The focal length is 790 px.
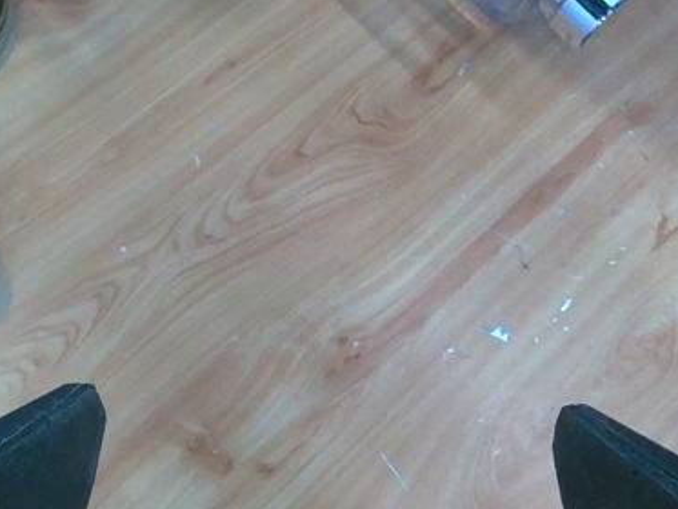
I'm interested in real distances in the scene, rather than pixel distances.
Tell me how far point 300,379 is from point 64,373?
0.401ft

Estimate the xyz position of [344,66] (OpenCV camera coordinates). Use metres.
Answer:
(0.003, -0.109, 0.468)

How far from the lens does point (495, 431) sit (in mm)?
408

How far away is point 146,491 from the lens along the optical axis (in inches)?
15.14

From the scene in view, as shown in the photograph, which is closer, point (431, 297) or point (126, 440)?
point (126, 440)

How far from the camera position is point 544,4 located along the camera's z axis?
1.349 feet

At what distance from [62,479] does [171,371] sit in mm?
281

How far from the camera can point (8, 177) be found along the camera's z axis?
43.0 centimetres

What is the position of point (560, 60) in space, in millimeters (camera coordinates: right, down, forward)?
(133, -115, 481)

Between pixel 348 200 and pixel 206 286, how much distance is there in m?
0.092

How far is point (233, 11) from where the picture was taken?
18.62 inches

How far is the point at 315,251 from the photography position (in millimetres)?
431

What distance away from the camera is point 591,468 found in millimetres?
125

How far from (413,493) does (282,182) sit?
0.599 feet

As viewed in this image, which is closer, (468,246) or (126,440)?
(126,440)

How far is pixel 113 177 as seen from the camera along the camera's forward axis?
17.13 inches

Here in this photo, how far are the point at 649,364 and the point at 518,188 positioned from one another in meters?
0.121

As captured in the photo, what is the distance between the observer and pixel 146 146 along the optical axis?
0.442 metres

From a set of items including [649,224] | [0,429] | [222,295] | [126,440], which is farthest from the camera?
[649,224]

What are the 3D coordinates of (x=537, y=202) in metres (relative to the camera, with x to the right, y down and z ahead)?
(0.112, -0.029, 0.451)

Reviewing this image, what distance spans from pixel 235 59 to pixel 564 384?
0.856 ft

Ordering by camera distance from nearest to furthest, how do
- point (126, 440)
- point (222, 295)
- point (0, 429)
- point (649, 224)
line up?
point (0, 429), point (126, 440), point (222, 295), point (649, 224)

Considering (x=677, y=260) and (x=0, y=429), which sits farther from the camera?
(x=677, y=260)
